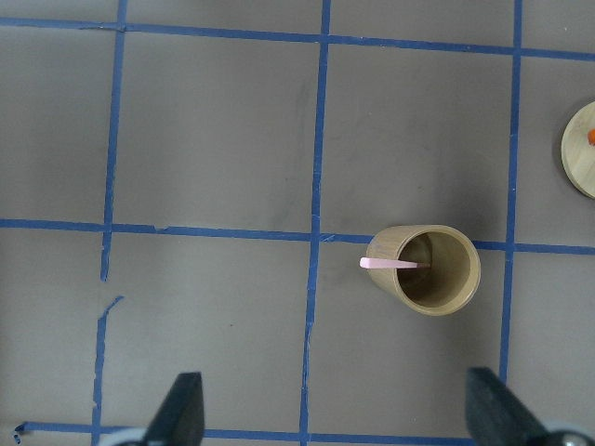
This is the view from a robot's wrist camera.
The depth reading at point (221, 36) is 52 cm.
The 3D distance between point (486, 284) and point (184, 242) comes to 37 cm.
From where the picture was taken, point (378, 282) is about 48 cm away.
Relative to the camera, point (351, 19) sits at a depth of 52 cm.
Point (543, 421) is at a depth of 53 cm.
